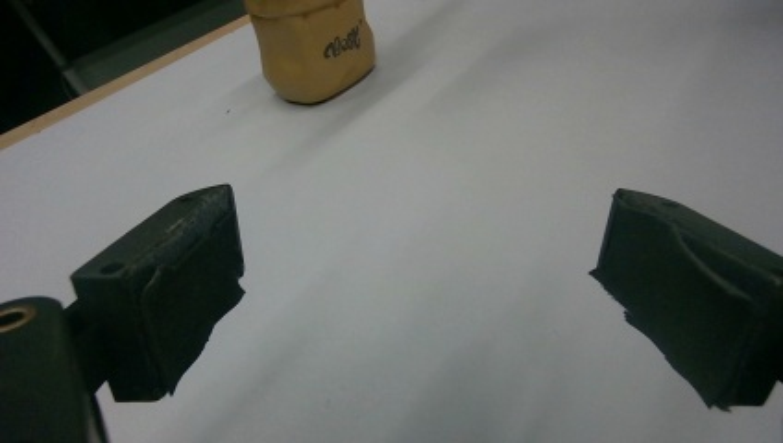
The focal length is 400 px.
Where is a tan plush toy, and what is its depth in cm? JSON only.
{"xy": [314, 32], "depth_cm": 25.1}
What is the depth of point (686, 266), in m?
0.07
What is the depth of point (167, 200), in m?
0.23
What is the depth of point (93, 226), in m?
0.23
